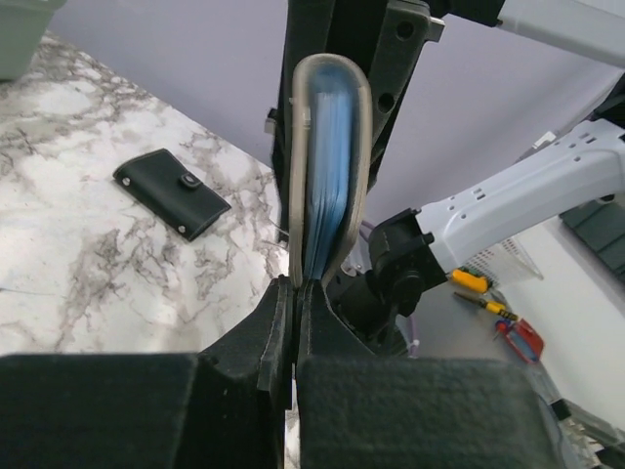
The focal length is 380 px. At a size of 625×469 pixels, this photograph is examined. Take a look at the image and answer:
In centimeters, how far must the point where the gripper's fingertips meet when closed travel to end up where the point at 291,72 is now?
10.9

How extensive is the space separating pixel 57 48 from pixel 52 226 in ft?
1.058

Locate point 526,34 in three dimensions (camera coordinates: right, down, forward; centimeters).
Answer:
(15.1, -14.6, 27.0)

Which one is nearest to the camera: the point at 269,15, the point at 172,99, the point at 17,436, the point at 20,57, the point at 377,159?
the point at 17,436

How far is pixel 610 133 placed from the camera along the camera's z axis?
339 millimetres

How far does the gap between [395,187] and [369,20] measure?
1.783 feet

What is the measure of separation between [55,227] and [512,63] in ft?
2.089

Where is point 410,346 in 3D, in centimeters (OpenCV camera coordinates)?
(13.0, 14.7, 52.3)

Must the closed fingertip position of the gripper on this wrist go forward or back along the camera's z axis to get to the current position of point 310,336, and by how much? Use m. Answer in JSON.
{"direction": "back", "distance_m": 0.062}

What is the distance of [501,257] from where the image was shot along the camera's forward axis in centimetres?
87.8

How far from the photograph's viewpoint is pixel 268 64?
22.79 inches

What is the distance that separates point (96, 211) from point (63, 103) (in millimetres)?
170

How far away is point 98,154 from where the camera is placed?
1.331 ft

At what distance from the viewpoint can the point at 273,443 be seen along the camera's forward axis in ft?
0.220

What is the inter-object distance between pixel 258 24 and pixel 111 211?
353 mm

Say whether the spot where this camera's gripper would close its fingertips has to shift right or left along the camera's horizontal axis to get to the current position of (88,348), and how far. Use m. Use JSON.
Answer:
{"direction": "left", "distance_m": 0.153}

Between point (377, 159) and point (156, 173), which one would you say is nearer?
point (377, 159)

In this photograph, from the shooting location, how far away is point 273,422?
64 mm

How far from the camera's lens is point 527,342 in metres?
0.759

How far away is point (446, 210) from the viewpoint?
0.395 meters

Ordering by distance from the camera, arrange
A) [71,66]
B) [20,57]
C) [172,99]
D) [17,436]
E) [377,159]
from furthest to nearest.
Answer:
[172,99] > [71,66] > [20,57] > [377,159] > [17,436]

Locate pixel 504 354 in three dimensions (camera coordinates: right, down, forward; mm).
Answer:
(351, 214, 708)

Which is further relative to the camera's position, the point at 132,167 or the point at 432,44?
the point at 432,44

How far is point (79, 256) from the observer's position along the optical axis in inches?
12.21

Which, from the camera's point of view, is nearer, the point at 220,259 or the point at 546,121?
the point at 220,259

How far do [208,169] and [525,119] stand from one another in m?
0.521

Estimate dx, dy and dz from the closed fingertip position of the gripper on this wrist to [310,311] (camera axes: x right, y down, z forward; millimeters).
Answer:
(5, 1, -44)
